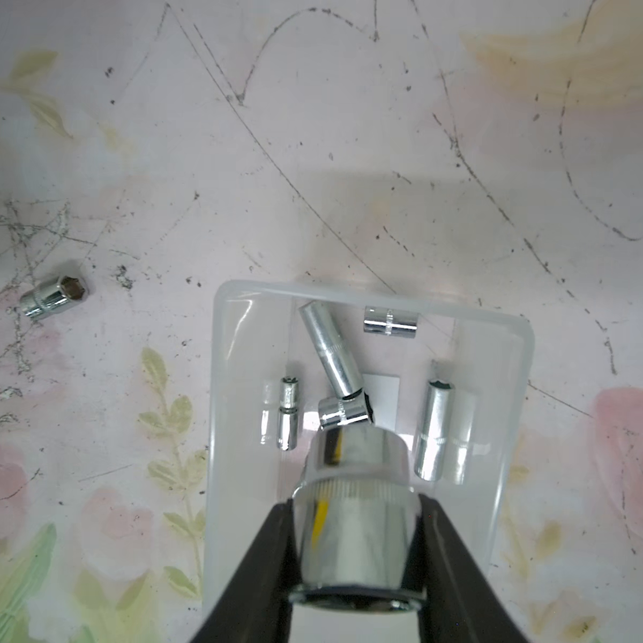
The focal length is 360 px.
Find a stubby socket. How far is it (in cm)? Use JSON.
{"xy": [343, 411], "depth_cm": 20.0}
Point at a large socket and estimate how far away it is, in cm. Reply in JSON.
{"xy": [354, 534], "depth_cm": 7.2}
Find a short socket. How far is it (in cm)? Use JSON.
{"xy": [389, 322], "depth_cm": 18.6}
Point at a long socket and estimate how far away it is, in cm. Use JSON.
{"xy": [330, 357], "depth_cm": 19.1}
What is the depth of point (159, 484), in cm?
22.8
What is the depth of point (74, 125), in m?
0.20
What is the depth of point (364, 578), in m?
0.07
